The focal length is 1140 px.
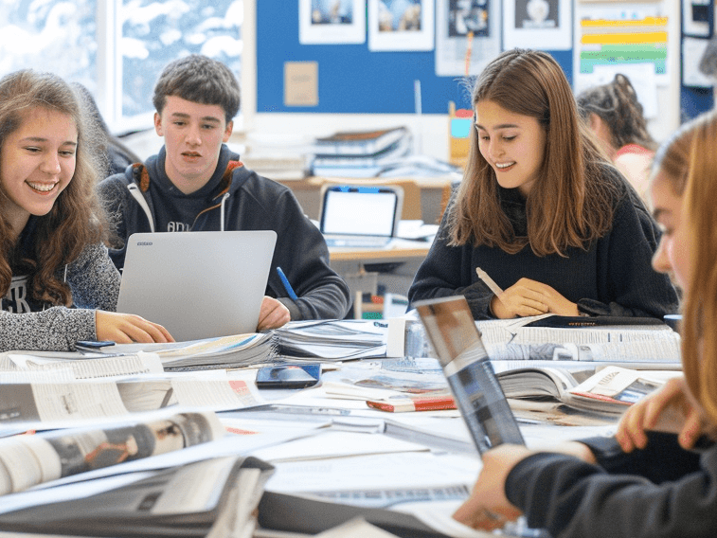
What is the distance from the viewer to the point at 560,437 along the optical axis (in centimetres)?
124

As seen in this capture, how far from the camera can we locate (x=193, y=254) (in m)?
1.85

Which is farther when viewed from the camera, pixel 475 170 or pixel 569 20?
pixel 569 20

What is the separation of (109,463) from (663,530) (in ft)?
1.67

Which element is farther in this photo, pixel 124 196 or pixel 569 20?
pixel 569 20

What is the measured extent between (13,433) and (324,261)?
57.0 inches

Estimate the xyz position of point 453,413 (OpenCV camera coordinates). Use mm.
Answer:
(117, 179, 1409)

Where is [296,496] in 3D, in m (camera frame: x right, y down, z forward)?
(-0.05, 0.19, 0.94)

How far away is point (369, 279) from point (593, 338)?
236 cm

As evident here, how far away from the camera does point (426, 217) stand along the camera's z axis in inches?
196

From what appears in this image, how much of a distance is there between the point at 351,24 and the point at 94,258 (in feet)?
12.2

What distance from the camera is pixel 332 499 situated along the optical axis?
94cm

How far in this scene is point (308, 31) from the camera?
18.6ft

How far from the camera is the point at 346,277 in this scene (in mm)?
3934

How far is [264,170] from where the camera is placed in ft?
17.2

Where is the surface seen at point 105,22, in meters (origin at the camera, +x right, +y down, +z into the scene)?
(-1.35, -1.32, 6.04)

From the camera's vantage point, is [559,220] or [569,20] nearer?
[559,220]

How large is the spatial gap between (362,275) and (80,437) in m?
2.96

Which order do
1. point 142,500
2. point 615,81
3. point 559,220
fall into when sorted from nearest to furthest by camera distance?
point 142,500
point 559,220
point 615,81

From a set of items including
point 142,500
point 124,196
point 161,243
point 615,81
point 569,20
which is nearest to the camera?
point 142,500

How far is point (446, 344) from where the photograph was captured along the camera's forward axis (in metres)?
1.05

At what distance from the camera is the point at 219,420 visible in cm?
121

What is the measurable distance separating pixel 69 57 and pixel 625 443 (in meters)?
5.52
